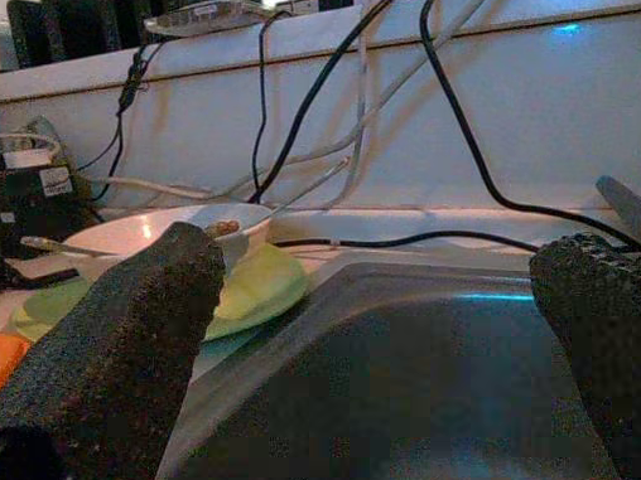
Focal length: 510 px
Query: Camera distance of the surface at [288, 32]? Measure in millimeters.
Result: 481 millimeters.
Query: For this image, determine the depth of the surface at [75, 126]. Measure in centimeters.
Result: 69.4 centimeters.
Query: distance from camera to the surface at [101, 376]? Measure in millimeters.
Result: 64 millimeters.
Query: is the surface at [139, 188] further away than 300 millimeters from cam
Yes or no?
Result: Yes.
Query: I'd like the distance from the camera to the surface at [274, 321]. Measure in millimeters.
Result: 372 millimeters.
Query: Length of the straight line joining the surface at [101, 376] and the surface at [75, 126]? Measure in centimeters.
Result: 72.0 centimeters.
